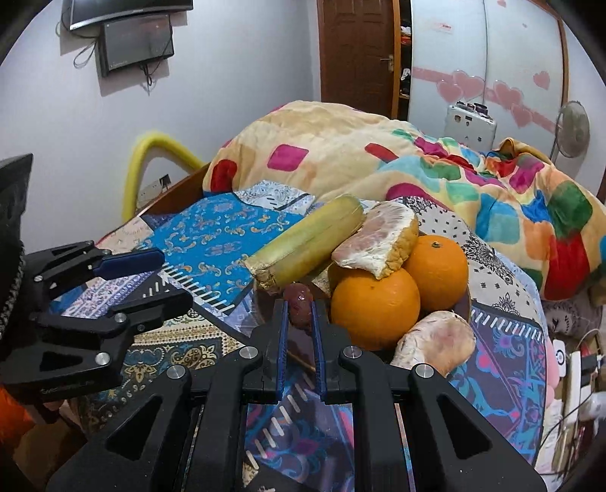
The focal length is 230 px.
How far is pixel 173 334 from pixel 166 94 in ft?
4.394

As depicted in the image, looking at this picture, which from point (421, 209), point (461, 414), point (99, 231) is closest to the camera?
point (461, 414)

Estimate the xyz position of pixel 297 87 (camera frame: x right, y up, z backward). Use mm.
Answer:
(20, 1691, -2008)

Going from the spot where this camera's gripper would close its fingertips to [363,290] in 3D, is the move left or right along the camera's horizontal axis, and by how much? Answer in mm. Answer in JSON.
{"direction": "right", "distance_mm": 41}

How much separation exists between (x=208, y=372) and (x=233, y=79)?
179.4 centimetres

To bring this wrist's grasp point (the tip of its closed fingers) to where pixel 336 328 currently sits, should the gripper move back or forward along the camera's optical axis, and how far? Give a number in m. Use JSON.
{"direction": "back", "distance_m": 0.034}

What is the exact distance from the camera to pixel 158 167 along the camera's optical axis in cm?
108.9

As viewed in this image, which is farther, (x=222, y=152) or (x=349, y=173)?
(x=222, y=152)

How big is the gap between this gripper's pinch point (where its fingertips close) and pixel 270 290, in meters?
0.026

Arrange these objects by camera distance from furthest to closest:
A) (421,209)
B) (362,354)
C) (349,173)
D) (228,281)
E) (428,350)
(349,173)
(421,209)
(228,281)
(428,350)
(362,354)

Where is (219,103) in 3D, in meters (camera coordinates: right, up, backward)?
(-0.514, 0.985, -1.285)

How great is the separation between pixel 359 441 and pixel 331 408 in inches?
4.08

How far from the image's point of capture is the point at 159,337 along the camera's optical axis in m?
0.175

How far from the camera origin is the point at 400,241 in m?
0.151

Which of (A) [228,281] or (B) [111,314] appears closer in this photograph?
(B) [111,314]

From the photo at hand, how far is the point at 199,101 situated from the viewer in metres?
1.145

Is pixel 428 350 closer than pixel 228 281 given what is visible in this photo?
Yes

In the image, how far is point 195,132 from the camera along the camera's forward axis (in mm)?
1220

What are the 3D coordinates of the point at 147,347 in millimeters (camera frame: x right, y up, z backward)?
(-132, -86, -165)

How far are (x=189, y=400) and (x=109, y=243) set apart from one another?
557mm

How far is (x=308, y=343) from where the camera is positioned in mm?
153

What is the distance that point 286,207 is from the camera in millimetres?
435

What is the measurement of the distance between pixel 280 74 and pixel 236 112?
711 millimetres

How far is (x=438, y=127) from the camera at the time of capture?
1427mm

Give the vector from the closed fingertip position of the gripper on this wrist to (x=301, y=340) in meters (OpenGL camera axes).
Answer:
(0.003, -0.025, -0.025)

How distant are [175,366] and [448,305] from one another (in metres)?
0.184

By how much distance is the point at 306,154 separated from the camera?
1.710 feet
